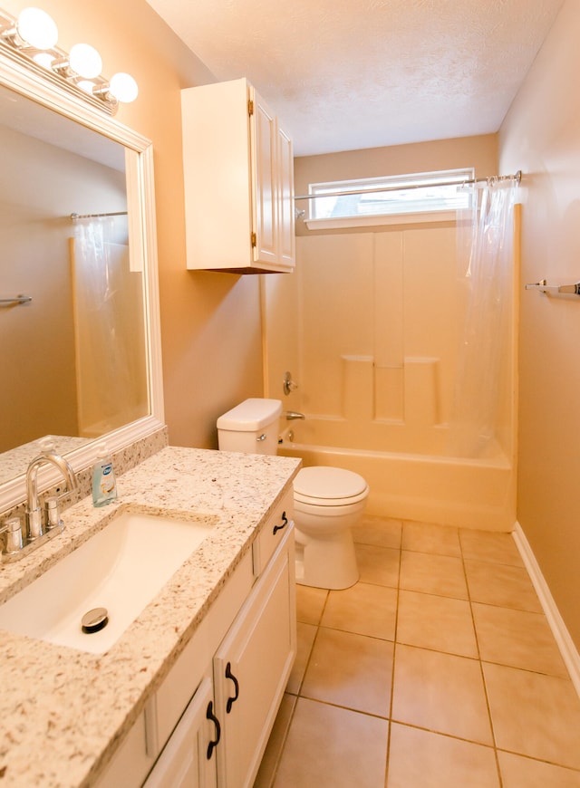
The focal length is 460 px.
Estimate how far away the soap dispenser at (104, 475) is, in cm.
118.8
